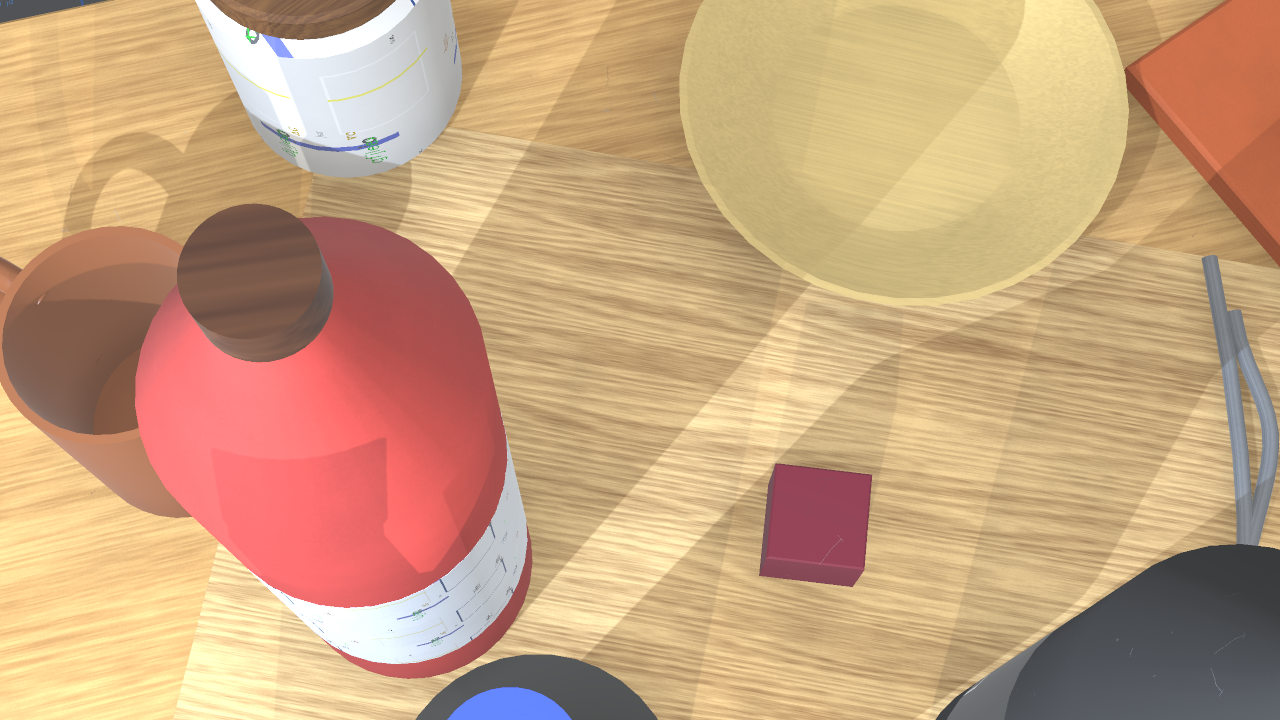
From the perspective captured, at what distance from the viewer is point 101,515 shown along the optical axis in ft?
2.20

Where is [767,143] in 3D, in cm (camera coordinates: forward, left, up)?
(71.1, -5.1, 8.7)

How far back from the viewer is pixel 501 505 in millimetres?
521

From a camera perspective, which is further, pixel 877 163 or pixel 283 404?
pixel 877 163

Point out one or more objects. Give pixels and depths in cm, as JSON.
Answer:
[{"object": "bottle", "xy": [340, 434], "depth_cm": 40.5}]

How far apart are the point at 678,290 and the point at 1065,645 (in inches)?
11.19

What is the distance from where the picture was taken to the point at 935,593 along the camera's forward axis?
0.66 metres

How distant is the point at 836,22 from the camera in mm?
730

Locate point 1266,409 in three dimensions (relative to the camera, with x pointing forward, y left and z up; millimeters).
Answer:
(680, -240, -19)

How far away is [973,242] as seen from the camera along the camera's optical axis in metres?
0.69

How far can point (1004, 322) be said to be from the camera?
696 mm

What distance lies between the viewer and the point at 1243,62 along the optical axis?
714mm

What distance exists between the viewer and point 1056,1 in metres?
0.72

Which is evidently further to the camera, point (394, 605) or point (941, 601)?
point (941, 601)

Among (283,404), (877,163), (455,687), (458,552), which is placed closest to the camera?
(283,404)

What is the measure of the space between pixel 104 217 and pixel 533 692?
16.54 inches

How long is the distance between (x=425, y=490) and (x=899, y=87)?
1.181 ft

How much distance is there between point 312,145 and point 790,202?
0.613 feet
